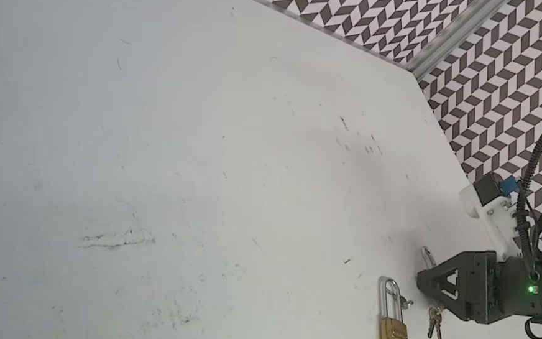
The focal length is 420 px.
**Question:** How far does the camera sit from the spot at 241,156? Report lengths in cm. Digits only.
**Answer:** 40.5

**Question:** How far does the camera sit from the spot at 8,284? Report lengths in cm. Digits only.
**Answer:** 26.2

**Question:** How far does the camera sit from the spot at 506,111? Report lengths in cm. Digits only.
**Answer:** 71.1

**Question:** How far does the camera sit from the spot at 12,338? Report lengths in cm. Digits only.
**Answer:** 25.0

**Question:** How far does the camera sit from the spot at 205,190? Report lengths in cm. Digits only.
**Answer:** 36.1

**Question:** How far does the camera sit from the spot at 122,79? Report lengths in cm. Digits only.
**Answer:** 37.9

